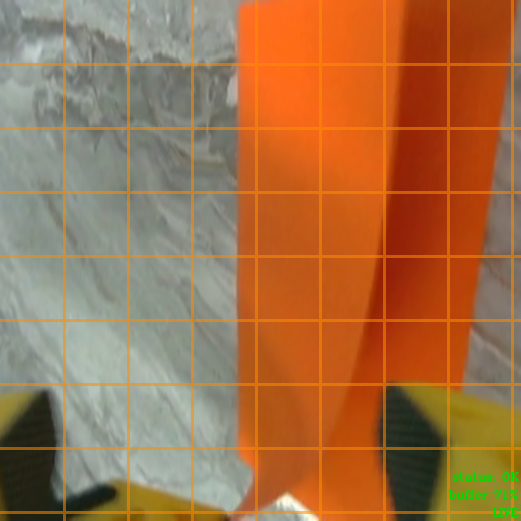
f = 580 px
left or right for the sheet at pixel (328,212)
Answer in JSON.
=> {"value": "right"}
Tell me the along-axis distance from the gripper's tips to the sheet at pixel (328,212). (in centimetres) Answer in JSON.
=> {"value_cm": 9.4}
